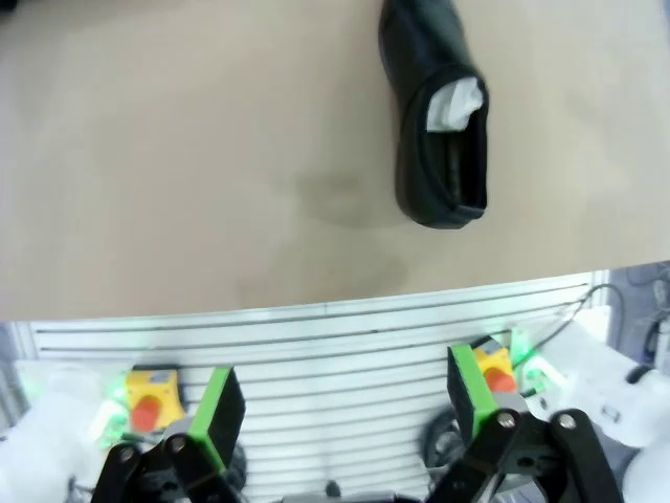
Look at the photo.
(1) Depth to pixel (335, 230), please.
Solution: 36 cm
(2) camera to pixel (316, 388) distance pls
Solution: 54 cm
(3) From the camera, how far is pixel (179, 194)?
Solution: 33 cm
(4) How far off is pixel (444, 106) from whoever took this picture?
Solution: 27 cm
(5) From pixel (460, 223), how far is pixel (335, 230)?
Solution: 12 cm
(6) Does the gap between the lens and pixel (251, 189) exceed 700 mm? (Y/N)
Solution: N
